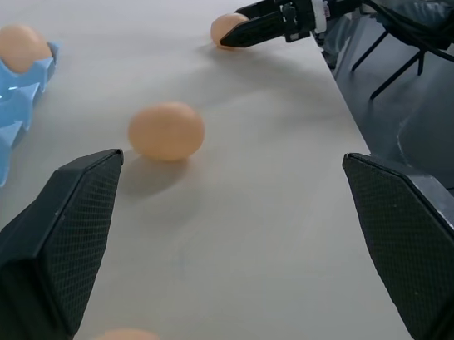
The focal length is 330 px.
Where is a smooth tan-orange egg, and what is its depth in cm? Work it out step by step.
Location: (230, 20)
Edge pixels: (218, 47), (233, 13)
Size in pixels = sqrt((233 - 218)^2 + (47 - 13)^2) = 37 px
True size ≈ 4.0 cm
Depth = focal length * true size / size in pixels = 330 * 4.0 / 37 = 35.7 cm
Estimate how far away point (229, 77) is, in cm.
32.6
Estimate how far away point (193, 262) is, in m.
0.160
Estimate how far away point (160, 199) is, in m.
0.190
